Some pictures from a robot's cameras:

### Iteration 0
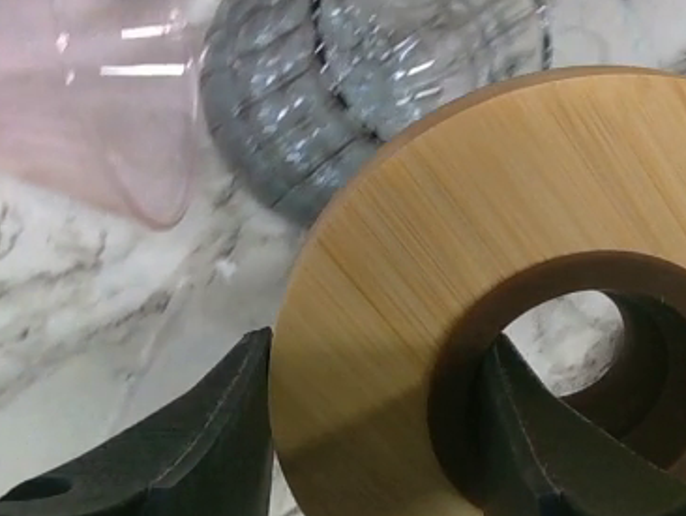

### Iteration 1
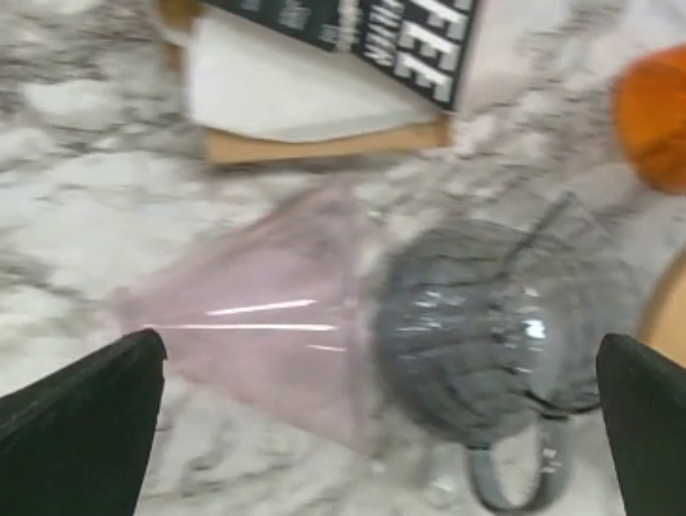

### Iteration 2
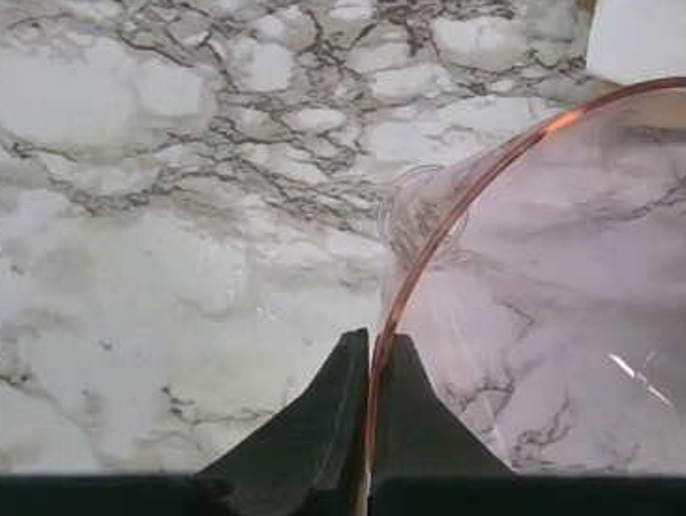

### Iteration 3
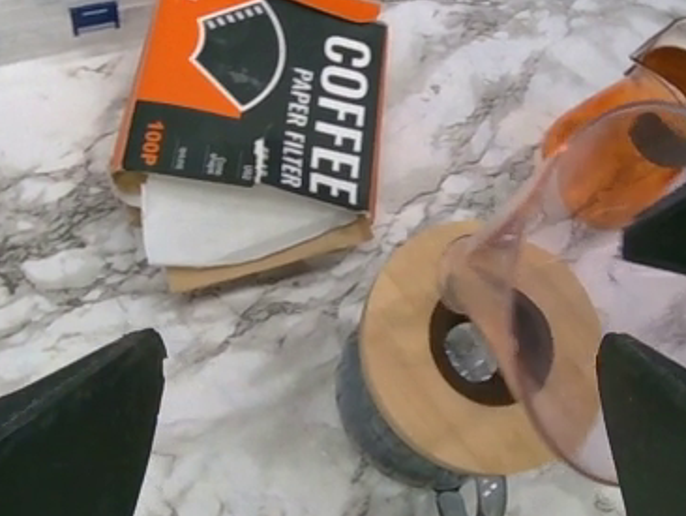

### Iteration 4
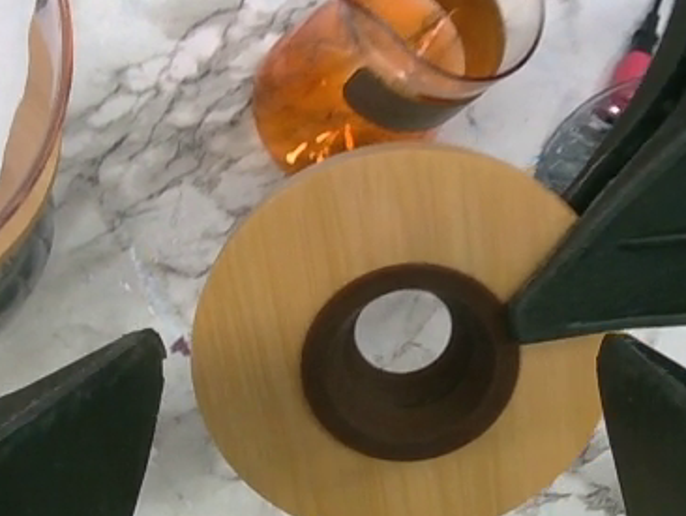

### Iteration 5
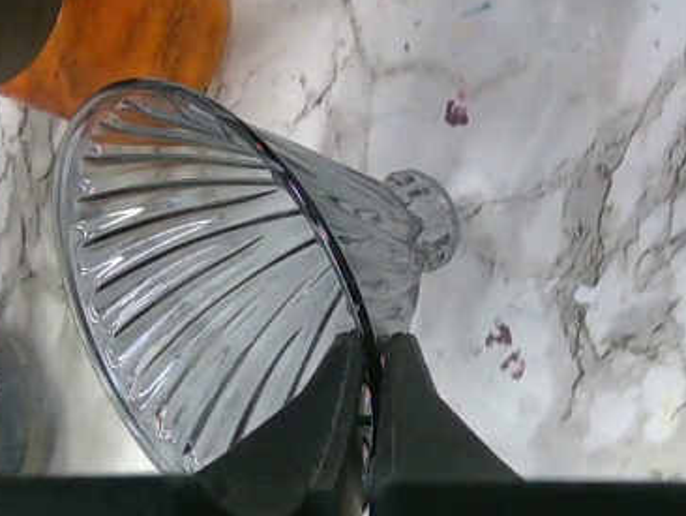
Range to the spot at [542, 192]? 9.7 in from the camera.
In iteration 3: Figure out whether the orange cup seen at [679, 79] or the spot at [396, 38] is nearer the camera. The orange cup seen at [679, 79].
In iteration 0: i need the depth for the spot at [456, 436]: I'd say 5.2 in.
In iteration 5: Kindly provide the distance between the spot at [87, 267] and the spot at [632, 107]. Roughly 6.8 in in a straight line.
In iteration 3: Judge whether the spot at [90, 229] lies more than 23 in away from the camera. no
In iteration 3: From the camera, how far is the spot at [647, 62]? 16.2 in, roughly.
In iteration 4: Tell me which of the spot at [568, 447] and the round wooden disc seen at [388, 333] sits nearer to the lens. It looks like the spot at [568, 447] is nearer.
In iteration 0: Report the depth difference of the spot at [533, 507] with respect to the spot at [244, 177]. Approximately -8.1 in.
